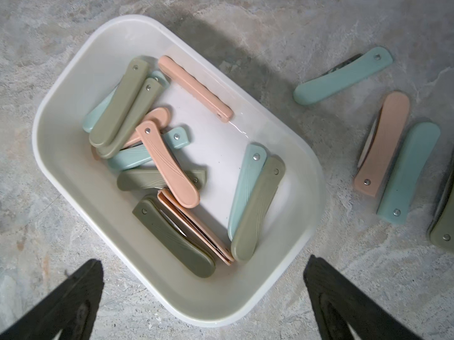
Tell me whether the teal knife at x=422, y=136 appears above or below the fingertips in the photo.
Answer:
Above
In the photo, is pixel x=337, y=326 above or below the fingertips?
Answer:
Below
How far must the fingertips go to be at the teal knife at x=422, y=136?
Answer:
Approximately 0.248m
